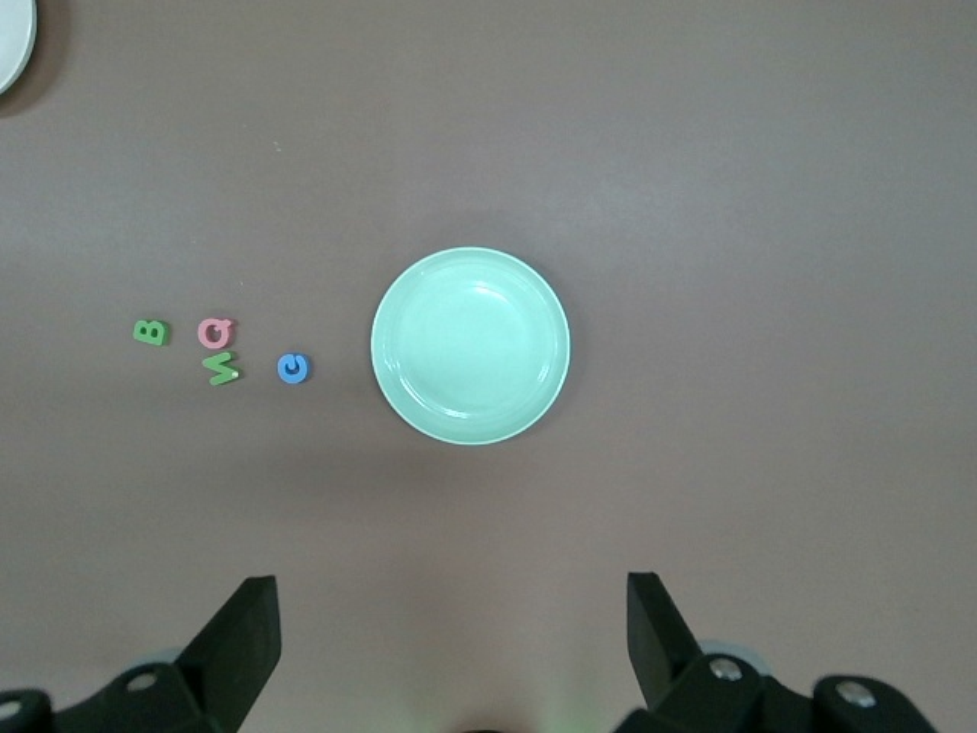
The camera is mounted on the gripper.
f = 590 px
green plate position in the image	(472,345)
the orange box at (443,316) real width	Orange box not found
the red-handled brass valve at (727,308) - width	No red-handled brass valve in this image
